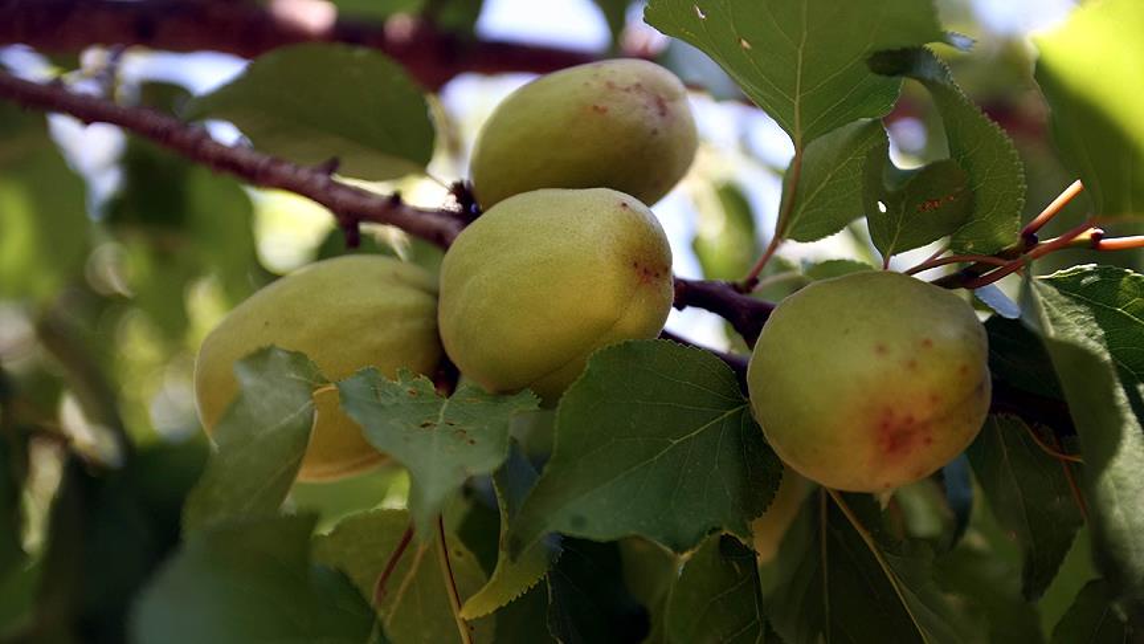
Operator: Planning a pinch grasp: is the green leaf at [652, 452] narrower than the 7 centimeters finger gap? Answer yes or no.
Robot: Yes
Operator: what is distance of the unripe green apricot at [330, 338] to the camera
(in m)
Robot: Roughly 0.292 meters
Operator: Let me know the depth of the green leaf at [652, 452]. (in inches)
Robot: Roughly 10.0 inches
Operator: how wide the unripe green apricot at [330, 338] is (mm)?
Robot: Roughly 37 millimeters
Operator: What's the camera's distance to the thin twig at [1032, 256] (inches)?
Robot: Roughly 10.5 inches
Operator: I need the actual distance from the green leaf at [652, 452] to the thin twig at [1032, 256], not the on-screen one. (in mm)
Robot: Roughly 71 millimeters
